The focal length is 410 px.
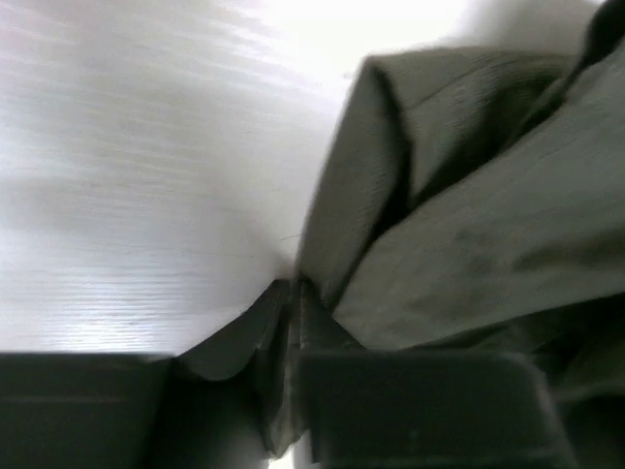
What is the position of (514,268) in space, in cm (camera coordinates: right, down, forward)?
(7.0, 1.2, 14.1)

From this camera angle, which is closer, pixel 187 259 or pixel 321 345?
pixel 321 345

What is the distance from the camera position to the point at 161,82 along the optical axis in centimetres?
8.4

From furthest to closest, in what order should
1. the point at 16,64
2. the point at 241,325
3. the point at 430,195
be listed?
the point at 430,195
the point at 241,325
the point at 16,64

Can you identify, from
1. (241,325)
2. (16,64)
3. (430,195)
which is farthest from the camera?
(430,195)

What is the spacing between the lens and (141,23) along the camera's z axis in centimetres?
7.5

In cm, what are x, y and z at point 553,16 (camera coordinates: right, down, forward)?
(5.6, -5.1, 9.6)

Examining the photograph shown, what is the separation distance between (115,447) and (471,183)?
0.112 metres

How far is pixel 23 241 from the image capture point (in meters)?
0.103

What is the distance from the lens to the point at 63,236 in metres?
0.105

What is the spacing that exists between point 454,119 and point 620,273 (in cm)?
8.7

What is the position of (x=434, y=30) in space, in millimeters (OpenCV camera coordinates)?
(27, -45, 91)

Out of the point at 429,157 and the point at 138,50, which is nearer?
the point at 138,50

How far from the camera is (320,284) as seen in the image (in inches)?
5.66

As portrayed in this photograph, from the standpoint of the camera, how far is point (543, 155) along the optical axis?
0.369 feet

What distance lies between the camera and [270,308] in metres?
0.112

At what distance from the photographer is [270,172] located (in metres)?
0.108

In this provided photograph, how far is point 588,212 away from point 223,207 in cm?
11.3

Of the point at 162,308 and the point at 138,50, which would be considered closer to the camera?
the point at 138,50

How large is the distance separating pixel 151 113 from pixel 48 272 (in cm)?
6.0

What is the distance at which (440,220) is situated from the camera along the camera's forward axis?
0.416 ft

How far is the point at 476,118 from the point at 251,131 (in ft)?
0.192

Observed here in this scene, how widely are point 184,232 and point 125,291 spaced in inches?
1.24
